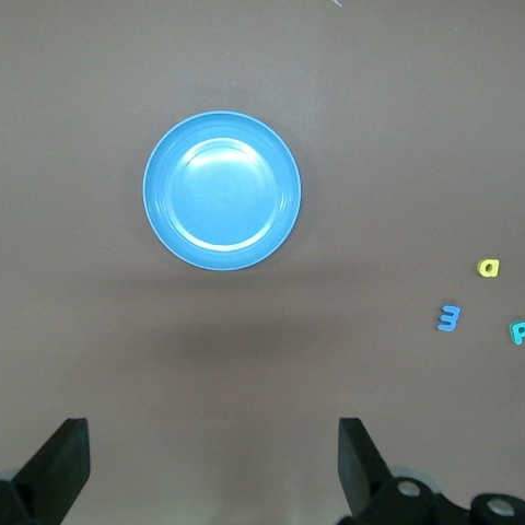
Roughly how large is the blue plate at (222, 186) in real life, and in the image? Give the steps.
Actual size ≈ 19.6 cm
Opposite edges: (222, 112), (222, 269)
Size in the image = 269 - 112 = 157 px
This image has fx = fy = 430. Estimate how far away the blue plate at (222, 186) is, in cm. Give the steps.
Depth = focal length × actual size / size in the image = 430 × 19.6 / 157 = 53.7 cm
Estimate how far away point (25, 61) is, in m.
0.518
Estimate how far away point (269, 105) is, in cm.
53.2
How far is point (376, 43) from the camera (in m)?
0.518
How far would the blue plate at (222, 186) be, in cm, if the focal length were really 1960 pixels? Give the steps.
Depth = focal length × actual size / size in the image = 1960 × 19.6 / 157 = 244.7 cm
